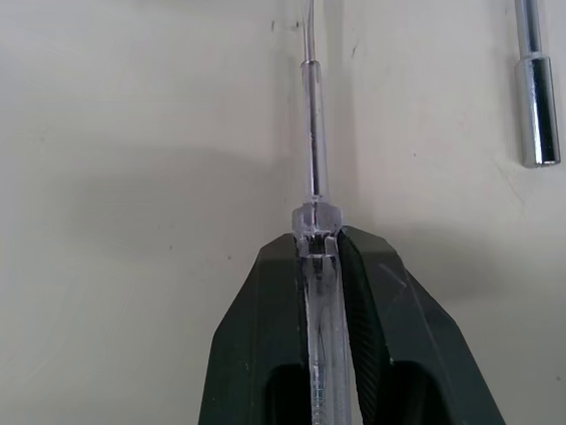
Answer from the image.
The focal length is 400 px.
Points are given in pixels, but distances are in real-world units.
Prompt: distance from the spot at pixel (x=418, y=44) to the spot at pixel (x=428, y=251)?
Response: Close to 5.8 cm.

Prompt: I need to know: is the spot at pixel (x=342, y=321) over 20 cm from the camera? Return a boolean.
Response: false

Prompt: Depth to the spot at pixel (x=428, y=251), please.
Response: About 10.6 cm.

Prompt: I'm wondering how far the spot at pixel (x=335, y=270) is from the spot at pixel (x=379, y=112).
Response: Somewhere around 4.6 cm.

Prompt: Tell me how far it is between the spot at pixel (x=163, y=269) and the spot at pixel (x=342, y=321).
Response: Just about 5.1 cm.

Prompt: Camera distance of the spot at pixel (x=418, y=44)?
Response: I'd estimate 10.9 cm.

